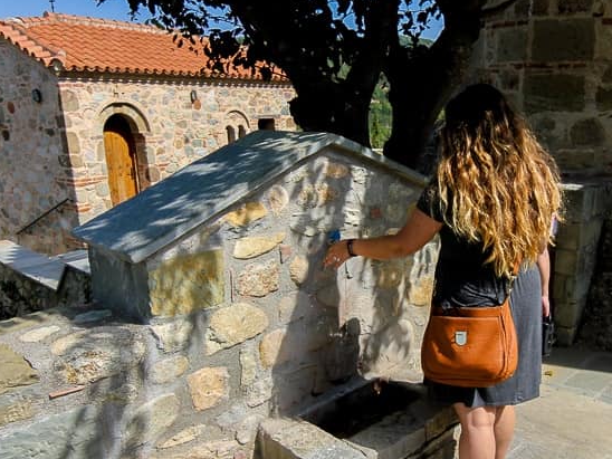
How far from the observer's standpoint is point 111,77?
13274mm

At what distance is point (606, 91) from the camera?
413 cm

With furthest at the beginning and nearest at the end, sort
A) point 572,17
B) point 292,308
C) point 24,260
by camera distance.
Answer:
point 24,260 → point 572,17 → point 292,308

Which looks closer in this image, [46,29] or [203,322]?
[203,322]

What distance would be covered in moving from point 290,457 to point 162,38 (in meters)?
15.5

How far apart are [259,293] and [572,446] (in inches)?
62.8

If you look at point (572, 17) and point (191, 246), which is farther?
point (572, 17)

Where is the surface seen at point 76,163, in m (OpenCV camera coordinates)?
(-4.45, -1.27, 12.97)

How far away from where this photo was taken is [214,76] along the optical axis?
14.9m

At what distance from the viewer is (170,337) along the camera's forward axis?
6.52 ft

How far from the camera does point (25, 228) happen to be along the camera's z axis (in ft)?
47.8

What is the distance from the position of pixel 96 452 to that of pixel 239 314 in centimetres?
60

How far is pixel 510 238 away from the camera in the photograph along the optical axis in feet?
6.07

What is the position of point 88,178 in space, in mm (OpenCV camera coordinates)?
(-4304, -1000, 13191)

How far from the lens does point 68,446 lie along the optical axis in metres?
1.85

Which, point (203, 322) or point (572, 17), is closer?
point (203, 322)

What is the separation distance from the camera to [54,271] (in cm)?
609

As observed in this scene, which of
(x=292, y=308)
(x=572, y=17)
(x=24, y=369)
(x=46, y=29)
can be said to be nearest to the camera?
(x=24, y=369)

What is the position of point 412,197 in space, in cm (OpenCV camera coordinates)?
(49, -15, 269)

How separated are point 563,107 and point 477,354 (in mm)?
3112

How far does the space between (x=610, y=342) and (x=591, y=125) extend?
5.31ft

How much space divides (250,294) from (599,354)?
8.82 ft

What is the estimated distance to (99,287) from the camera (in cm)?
220
